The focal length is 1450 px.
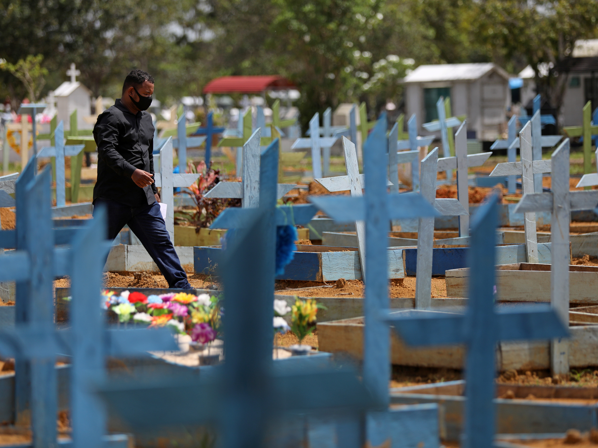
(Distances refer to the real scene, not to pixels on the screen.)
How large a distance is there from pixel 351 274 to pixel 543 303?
2646 millimetres

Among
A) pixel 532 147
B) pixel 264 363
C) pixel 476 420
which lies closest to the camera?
pixel 264 363

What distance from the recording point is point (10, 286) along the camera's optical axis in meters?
11.7

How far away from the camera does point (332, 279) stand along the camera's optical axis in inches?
497

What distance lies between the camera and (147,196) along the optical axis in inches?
441

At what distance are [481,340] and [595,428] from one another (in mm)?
1554

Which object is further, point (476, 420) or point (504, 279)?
point (504, 279)

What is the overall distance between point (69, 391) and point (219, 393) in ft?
11.3

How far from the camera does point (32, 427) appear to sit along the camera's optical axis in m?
5.77

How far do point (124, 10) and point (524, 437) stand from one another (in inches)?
2759

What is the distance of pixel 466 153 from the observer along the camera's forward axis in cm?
1416

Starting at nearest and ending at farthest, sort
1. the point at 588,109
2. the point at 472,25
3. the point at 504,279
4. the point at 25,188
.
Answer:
the point at 25,188, the point at 504,279, the point at 588,109, the point at 472,25

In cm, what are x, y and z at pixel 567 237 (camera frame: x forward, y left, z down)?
(771, -143, 7)

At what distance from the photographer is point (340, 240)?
1527 cm

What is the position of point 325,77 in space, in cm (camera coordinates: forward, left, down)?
(6097, -112, -618)

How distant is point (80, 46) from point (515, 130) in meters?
50.7

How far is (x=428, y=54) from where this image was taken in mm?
79428

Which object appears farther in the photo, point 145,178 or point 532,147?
point 532,147

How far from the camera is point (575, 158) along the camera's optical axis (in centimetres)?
4199

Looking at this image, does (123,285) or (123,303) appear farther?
(123,285)

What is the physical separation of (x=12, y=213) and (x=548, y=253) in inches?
277

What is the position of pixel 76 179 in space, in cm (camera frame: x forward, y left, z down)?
(2296, 352, -70)

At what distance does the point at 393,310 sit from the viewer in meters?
9.99
